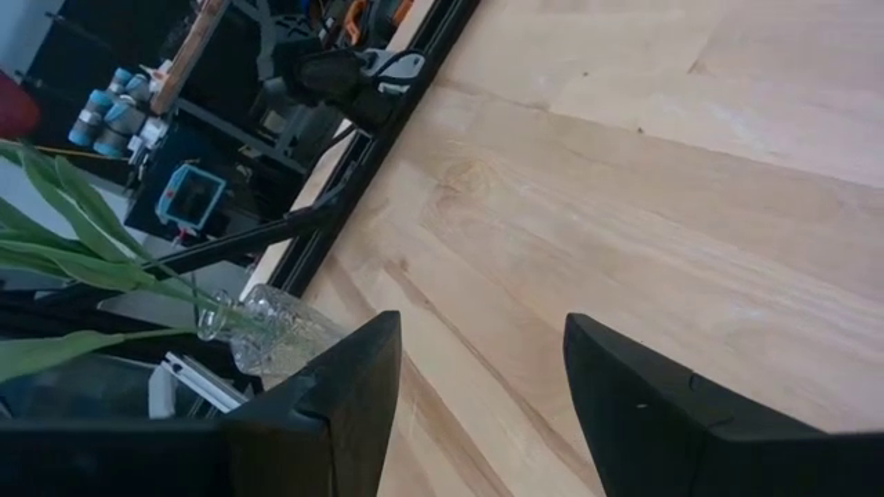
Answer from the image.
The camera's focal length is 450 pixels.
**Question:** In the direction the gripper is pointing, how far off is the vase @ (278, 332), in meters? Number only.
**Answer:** 0.259

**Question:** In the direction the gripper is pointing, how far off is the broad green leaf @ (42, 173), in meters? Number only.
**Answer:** 0.177

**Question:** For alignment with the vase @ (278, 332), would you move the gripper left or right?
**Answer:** left

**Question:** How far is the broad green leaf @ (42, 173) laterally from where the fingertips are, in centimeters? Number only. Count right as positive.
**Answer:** -26.0

